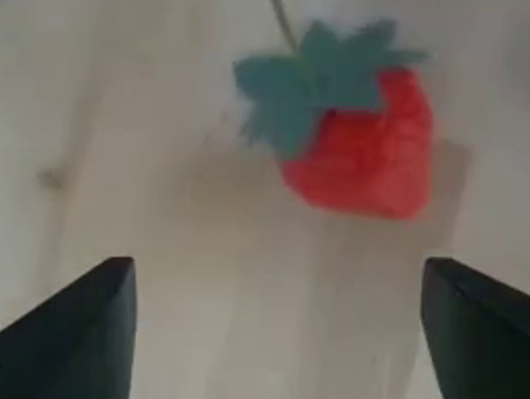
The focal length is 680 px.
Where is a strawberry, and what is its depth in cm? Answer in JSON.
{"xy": [341, 118], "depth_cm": 13.6}
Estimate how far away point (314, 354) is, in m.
0.16
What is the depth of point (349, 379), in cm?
15.7
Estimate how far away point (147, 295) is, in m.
0.16
